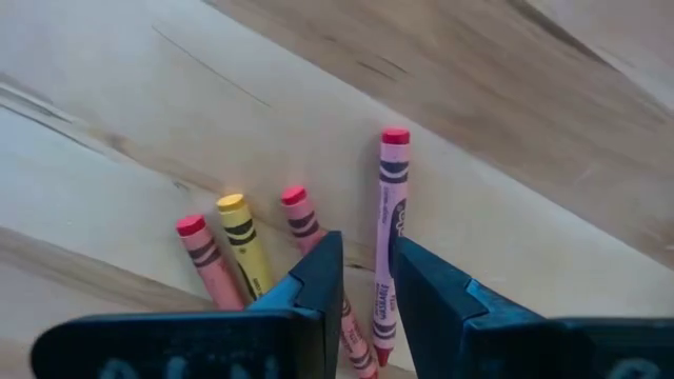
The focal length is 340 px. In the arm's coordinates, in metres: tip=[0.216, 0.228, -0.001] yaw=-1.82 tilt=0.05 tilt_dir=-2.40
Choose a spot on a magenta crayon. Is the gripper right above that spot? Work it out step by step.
Magenta crayon: at (390, 200)
Going straight down, the gripper lands at: (373, 235)
Error right in the picture ≈ 0.003 m
Error up in the picture ≈ 0.015 m
Picture right, in the arm's axes = (cos(yaw), sin(yaw)) = (cos(-1.82), sin(-1.82)) = (-0.247, -0.969)
Picture up, in the arm's axes = (-sin(yaw), cos(yaw)) = (0.969, -0.247)
Move = error right × picture right + error up × picture up = 0.003 × (-0.247, -0.969) + 0.015 × (0.969, -0.247) = (0.014, -0.007) m
Goal = tip + move = (0.216, 0.228) + (0.014, -0.007) = (0.230, 0.221) m
Length of the move = √(0.014² + (-0.007)²) = 0.016 m
Lined up (within 0.02 m)? 0.016 < 0.02, so yes
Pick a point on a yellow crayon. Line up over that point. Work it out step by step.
Yellow crayon: at (240, 237)
Going straight down, the gripper lands at: (373, 235)
Error right in the picture ≈ -0.042 m
Error up in the picture ≈ 0.005 m
Picture right, in the arm's axes = (cos(yaw), sin(yaw)) = (cos(-1.82), sin(-1.82)) = (-0.247, -0.969)
Picture up, in the arm's axes = (-sin(yaw), cos(yaw)) = (0.969, -0.247)
Move = error right × picture right + error up × picture up = -0.042 × (-0.247, -0.969) + 0.005 × (0.969, -0.247) = (0.015, 0.039) m
Goal = tip + move = (0.216, 0.228) + (0.015, 0.039) = (0.231, 0.267) m
Length of the move = √(0.015² + 0.039²) = 0.042 m
Lined up already (within 0.02 m)? 0.042 ≥ 0.02, so no
